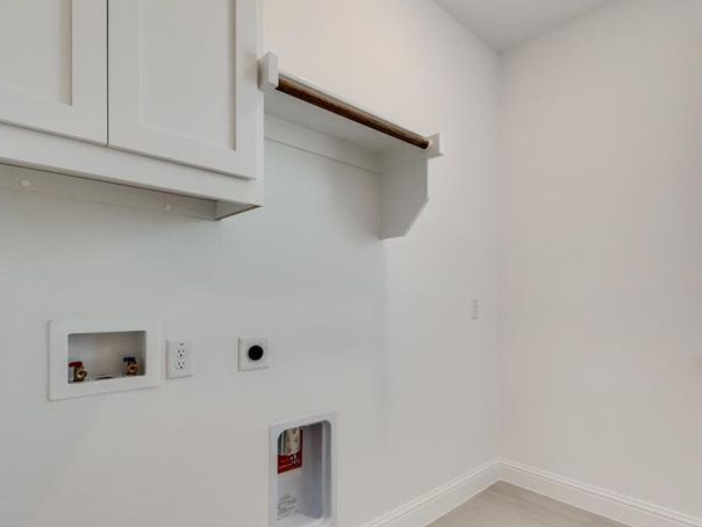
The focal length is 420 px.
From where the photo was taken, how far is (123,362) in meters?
1.18

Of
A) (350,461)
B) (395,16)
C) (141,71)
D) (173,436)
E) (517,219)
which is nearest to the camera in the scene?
(141,71)

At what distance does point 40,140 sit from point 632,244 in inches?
86.2

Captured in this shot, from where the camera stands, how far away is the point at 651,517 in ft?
5.70

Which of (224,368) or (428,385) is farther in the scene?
(428,385)

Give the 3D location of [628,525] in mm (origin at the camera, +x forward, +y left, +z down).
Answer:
(1791, -1309, 1235)

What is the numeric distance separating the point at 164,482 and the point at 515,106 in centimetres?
245

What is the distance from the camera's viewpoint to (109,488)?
1.11 meters

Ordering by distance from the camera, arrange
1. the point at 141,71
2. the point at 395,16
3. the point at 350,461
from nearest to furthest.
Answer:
1. the point at 141,71
2. the point at 350,461
3. the point at 395,16

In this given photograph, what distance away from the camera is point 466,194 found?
2.21 meters

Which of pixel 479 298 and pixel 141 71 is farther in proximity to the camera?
pixel 479 298

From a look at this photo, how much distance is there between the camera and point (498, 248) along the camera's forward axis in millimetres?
2393

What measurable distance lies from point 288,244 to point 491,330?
138 centimetres

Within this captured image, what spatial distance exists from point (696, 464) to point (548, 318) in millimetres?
894

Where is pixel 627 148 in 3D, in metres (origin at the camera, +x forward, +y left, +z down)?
(1.95, -1.33, -0.54)

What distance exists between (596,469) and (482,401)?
2.07 feet

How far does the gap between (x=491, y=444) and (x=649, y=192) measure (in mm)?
1535

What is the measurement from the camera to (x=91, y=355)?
1141 millimetres

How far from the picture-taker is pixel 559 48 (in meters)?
2.23

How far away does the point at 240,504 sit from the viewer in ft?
4.34

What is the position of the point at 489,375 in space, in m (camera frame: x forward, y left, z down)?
(2.29, -0.80, 0.64)

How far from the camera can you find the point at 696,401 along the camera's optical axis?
5.45 ft

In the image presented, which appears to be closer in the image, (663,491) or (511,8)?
(663,491)
